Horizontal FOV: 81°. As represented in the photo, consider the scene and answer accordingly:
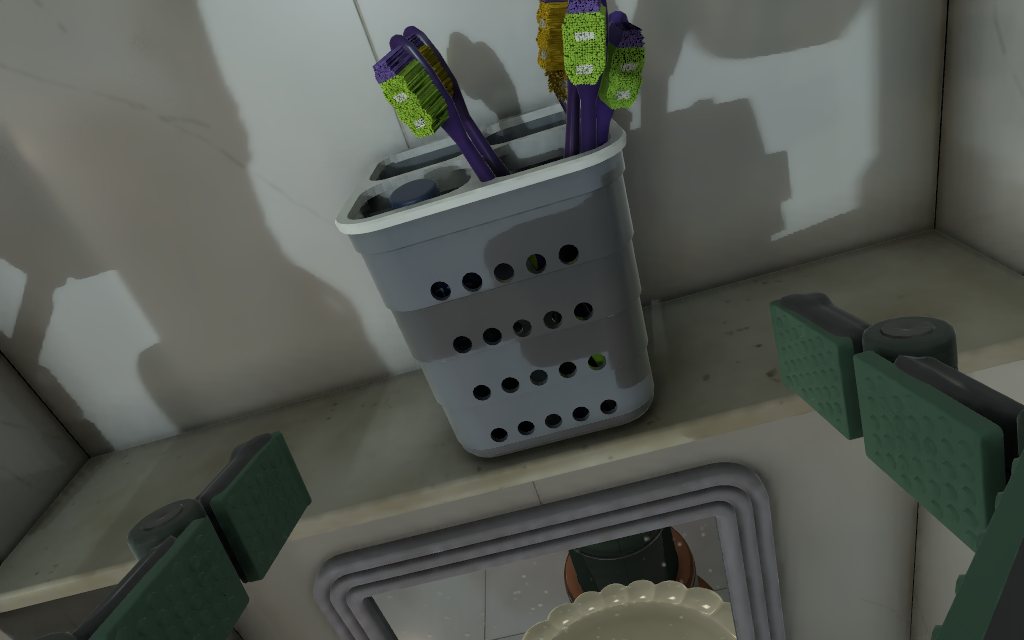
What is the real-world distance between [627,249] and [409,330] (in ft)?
0.314

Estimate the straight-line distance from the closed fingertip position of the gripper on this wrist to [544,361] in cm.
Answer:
9.2

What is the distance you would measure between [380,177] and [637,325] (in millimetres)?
149

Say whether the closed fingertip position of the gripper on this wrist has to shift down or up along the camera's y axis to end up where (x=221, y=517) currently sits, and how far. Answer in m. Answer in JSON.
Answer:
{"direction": "down", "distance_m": 0.022}

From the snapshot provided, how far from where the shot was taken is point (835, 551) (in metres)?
0.489

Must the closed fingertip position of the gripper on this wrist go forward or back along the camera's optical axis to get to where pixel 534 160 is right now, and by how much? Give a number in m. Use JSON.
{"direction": "forward", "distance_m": 0.097}

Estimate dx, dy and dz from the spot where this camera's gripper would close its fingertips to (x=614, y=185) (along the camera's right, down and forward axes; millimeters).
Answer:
(34, -75, 57)

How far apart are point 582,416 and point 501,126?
0.152 m

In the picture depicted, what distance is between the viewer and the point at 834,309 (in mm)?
142

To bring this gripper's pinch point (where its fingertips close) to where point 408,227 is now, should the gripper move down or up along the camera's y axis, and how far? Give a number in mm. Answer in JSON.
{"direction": "up", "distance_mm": 59}

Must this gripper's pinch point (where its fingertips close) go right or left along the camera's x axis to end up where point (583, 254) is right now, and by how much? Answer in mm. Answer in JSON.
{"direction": "right", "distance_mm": 24}

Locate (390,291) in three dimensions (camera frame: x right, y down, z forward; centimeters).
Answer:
(-4.9, -1.1, 24.1)

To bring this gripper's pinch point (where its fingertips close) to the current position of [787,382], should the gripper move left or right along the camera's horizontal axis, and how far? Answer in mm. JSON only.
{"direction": "right", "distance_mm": 69}

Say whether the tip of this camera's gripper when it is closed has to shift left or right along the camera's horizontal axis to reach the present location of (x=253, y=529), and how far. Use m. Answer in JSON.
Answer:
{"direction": "left", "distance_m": 0.068}

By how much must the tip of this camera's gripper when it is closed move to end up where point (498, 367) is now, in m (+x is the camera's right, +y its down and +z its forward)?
(-0.010, -0.004, 0.092)

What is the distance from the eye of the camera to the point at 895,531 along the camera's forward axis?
1.577 feet

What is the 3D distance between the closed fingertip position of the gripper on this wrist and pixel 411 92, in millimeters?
105

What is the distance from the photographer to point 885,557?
495 millimetres

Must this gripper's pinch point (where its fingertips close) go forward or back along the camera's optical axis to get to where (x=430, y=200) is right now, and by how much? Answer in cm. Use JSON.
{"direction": "forward", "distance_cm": 5.2}

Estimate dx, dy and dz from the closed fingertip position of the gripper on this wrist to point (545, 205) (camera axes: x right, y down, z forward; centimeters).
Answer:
(0.8, -6.7, 5.3)
